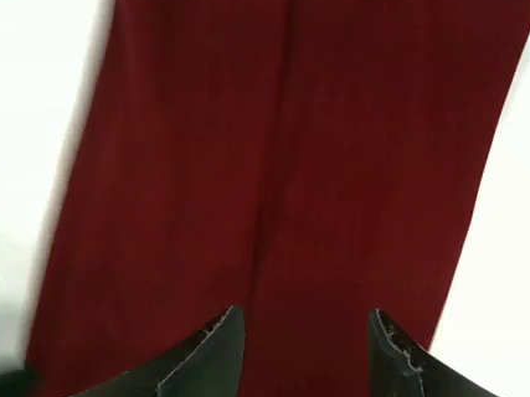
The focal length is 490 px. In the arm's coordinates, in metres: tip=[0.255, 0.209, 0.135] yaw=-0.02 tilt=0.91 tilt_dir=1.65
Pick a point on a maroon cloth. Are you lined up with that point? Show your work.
Maroon cloth: at (283, 148)
Going straight down, the gripper lands at: (338, 302)
Offset right in the image ≈ -0.030 m
Offset up in the image ≈ 0.082 m
Image right, in the arm's axes = (cos(yaw), sin(yaw)) = (cos(-0.02), sin(-0.02)) = (1.000, -0.020)
Image up, in the arm's axes = (-sin(yaw), cos(yaw)) = (0.020, 1.000)
Move = offset right * image right + offset up * image up = -0.030 * (1.000, -0.020) + 0.082 * (0.020, 1.000) = (-0.028, 0.083) m
New position = tip + move = (0.255, 0.209) + (-0.028, 0.083) = (0.227, 0.292) m
Length of the move = sqrt((-0.028)^2 + 0.083^2) = 0.088 m
Lined up (within 0.02 m)? 0.088 >= 0.02, so no
